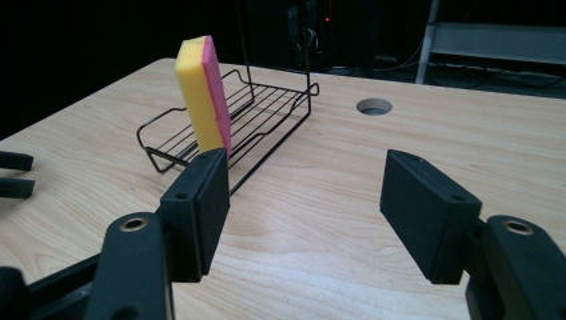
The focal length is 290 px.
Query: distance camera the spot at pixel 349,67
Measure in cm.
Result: Around 199.4cm
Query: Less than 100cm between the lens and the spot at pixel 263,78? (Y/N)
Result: Y
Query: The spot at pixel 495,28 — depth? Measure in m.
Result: Around 1.298m
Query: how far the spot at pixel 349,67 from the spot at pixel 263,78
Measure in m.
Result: Around 1.602m
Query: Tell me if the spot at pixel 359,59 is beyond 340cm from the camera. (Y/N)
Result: N
